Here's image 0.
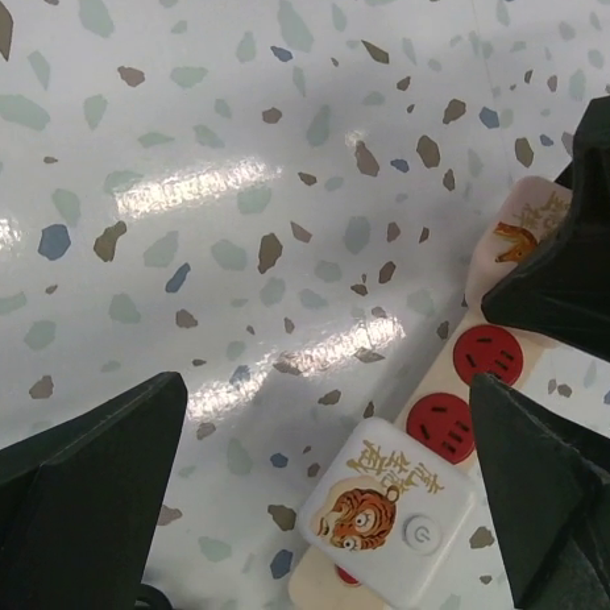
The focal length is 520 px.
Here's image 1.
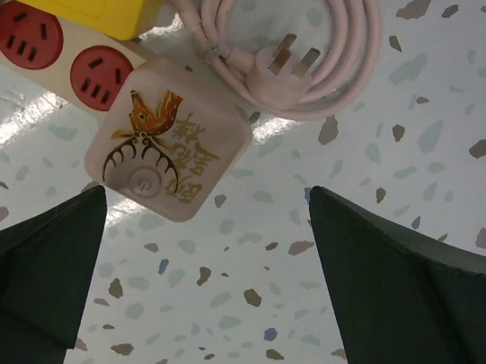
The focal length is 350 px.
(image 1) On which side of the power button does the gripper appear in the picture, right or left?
Right
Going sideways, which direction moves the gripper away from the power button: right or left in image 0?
Left
